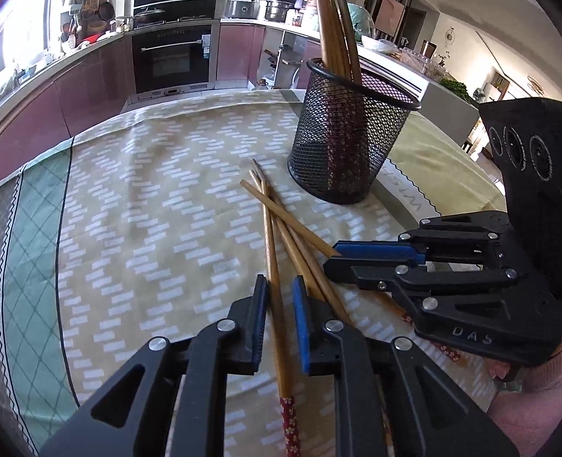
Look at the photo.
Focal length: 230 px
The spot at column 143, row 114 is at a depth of 19.2 cm.
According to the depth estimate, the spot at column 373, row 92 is 10.4 cm from the camera.
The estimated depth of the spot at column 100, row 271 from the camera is 10.9 cm.
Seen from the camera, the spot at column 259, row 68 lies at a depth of 168.1 cm.
